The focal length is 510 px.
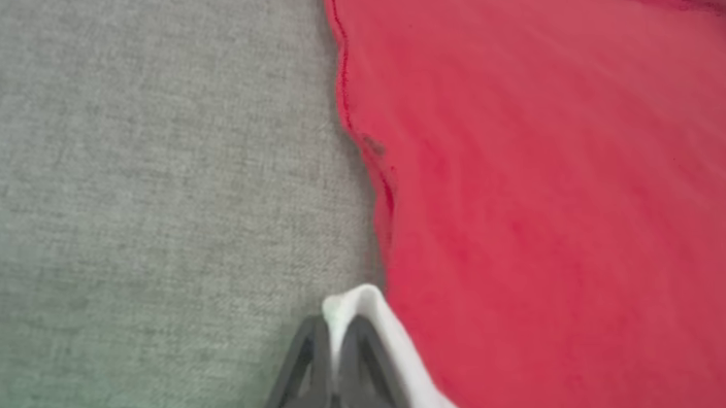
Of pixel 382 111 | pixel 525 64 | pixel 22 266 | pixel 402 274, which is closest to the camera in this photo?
pixel 22 266

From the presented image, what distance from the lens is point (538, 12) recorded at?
23.5 centimetres

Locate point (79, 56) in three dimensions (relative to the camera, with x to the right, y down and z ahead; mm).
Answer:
(-72, -38, 132)

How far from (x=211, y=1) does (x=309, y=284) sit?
0.099m

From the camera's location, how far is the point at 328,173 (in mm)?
136

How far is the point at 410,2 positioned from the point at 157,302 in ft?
0.489

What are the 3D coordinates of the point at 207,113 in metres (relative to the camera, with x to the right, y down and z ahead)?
(-0.040, -0.023, 0.134)

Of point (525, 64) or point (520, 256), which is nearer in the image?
point (520, 256)

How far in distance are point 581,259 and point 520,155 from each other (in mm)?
39

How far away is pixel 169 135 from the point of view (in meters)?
0.126

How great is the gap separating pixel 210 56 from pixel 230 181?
0.044 m

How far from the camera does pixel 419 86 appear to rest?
0.168m

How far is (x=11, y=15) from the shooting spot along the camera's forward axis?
5.24 inches

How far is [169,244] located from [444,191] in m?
0.075

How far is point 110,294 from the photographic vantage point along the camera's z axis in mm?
99

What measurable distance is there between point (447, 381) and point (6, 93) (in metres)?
0.122

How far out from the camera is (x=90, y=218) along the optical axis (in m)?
0.106

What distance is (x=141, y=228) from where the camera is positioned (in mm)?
109

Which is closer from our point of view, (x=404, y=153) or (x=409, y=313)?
(x=409, y=313)

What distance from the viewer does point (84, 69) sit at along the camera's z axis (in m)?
0.130

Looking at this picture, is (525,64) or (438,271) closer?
(438,271)

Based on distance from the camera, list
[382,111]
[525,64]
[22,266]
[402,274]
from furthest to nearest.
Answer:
[525,64] → [382,111] → [402,274] → [22,266]

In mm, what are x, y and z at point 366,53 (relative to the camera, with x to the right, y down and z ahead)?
(1, -47, 169)
